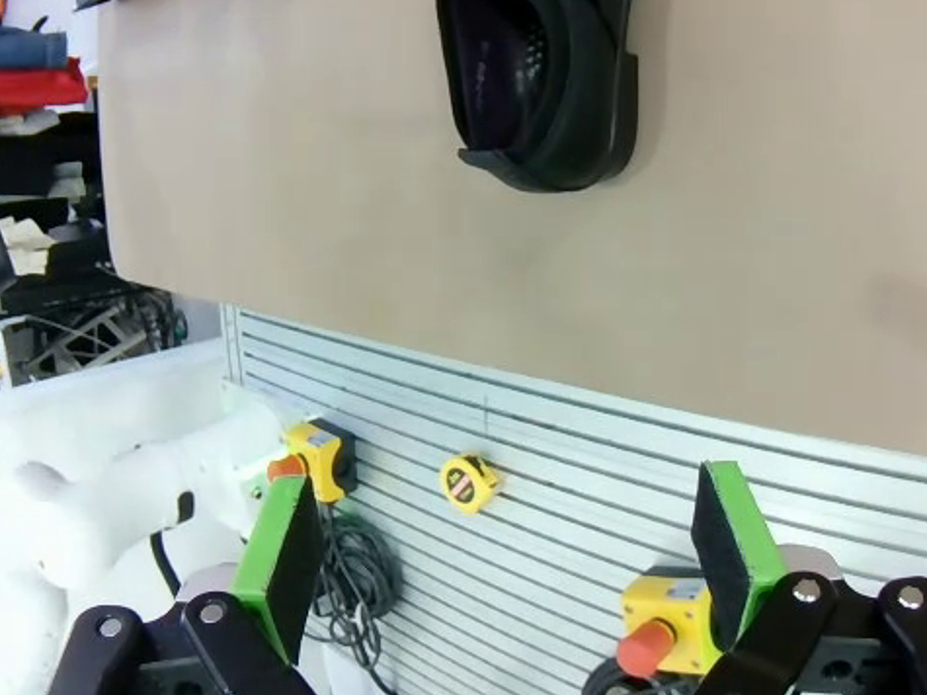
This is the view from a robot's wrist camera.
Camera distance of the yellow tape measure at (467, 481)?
70.1 cm
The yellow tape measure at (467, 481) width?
5.7 cm
